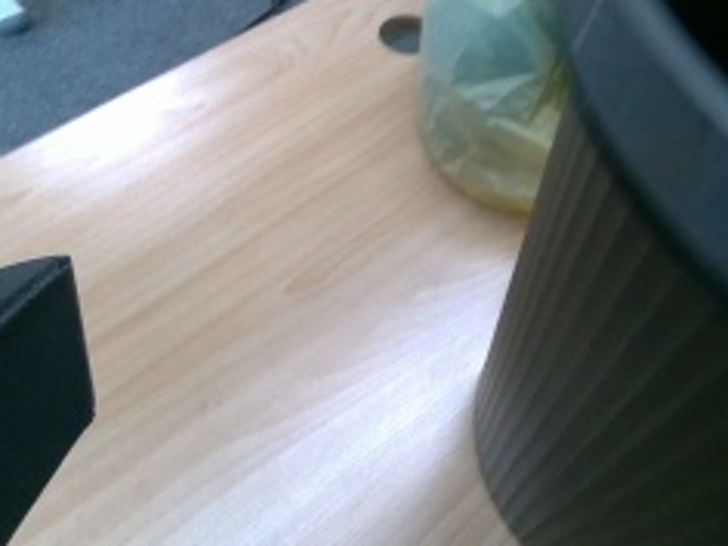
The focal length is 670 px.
what depth is the surface at (161, 103) at
A. 50 centimeters
B. 23 centimeters
A
the camera and the surface at (492, 10) less than 20 centimeters apart?
A. No
B. Yes
A
Along the viewing direction, how far away is the surface at (433, 380)?
A. 22 centimeters
B. 38 centimeters
C. 13 centimeters
D. 66 centimeters
B
What's the distance to the surface at (155, 399) from the camera position?
A. 81 centimeters
B. 17 centimeters
C. 8 centimeters
D. 37 centimeters
D
How far does the camera sit from the surface at (532, 525)?
A. 46 centimeters
B. 31 centimeters
C. 69 centimeters
B
